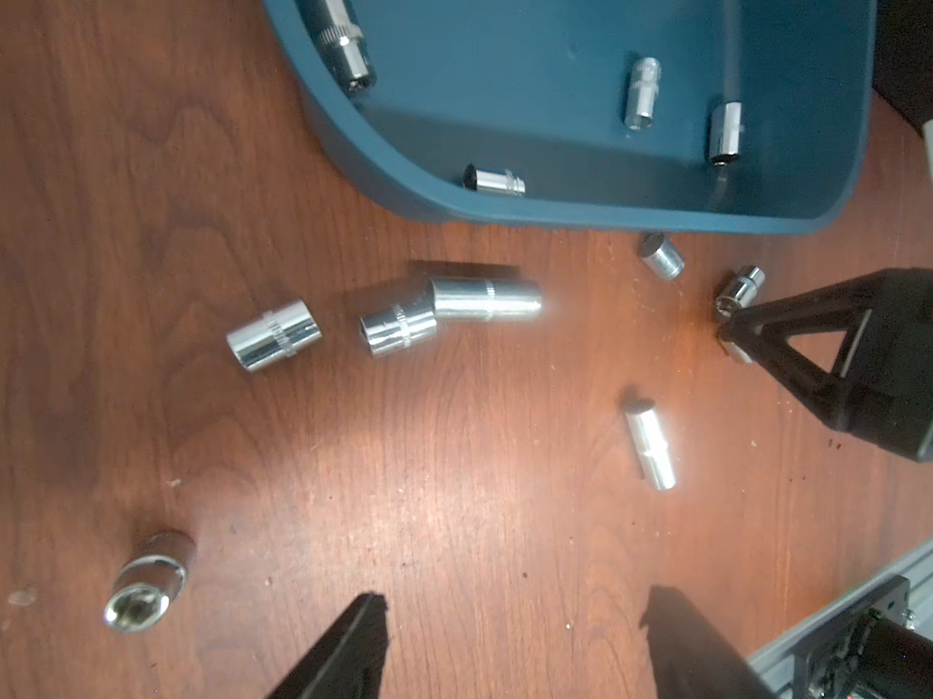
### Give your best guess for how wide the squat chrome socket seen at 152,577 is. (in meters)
Measured across, the squat chrome socket seen at 152,577 comes to 0.02m.

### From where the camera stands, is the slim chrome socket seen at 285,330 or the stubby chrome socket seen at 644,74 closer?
Comparing how far the slim chrome socket seen at 285,330 and the stubby chrome socket seen at 644,74 are from the camera, the nearer is the slim chrome socket.

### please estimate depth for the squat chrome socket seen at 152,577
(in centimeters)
The depth of the squat chrome socket seen at 152,577 is 11cm.

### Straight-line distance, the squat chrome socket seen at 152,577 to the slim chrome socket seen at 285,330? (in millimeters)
Measured in 3D, the distance from the squat chrome socket seen at 152,577 to the slim chrome socket seen at 285,330 is 74mm.

